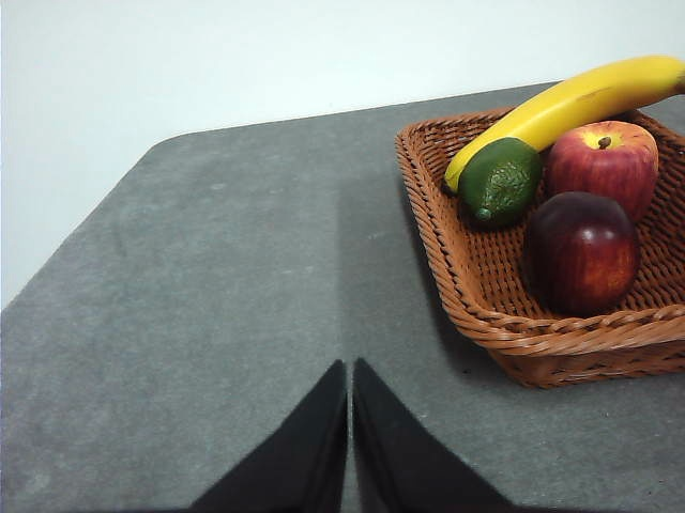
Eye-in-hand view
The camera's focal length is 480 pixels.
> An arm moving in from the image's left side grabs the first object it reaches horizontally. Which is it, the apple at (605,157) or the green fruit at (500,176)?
The green fruit
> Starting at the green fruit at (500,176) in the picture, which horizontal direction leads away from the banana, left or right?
Left
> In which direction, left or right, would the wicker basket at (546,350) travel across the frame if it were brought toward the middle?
Left
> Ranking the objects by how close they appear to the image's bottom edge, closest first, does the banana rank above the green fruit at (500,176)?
No
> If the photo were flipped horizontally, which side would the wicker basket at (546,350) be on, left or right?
Left
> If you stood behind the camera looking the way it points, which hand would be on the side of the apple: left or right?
Right
